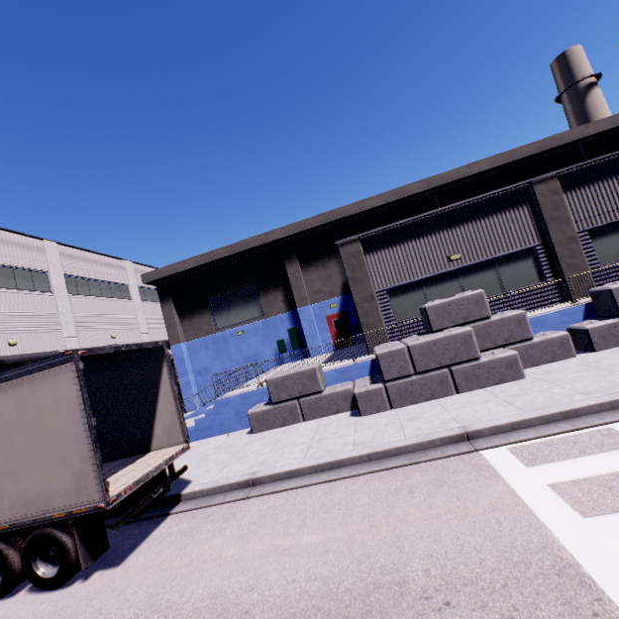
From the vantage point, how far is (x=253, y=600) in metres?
4.18

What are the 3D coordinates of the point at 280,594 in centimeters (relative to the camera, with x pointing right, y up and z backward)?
(-37, -373, -415)

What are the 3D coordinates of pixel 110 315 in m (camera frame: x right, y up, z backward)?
(-17.35, -0.53, -27.73)

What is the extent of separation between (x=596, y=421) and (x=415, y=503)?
4.01 metres

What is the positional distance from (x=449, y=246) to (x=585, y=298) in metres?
5.35

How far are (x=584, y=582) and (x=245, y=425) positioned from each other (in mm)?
10991

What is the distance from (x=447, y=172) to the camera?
20.3m

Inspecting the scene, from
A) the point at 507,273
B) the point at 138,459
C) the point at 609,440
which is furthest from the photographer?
the point at 507,273

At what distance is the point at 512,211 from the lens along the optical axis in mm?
12820

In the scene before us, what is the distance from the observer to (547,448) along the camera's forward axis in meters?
5.78

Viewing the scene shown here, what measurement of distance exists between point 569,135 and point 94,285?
3611cm

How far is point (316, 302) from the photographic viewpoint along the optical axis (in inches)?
872

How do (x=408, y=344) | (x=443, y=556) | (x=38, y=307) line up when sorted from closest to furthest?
1. (x=443, y=556)
2. (x=408, y=344)
3. (x=38, y=307)

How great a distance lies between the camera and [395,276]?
13.5m

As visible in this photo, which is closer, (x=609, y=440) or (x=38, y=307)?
(x=609, y=440)

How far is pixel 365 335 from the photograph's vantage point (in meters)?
13.4

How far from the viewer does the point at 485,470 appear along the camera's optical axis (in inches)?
221

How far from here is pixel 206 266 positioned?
23817 millimetres

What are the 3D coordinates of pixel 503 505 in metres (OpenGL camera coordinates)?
(2.84, -2.87, -4.62)

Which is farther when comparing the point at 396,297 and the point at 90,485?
the point at 396,297

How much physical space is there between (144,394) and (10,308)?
18.6m

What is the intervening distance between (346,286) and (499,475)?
1706 cm

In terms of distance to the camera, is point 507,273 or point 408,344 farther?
point 507,273
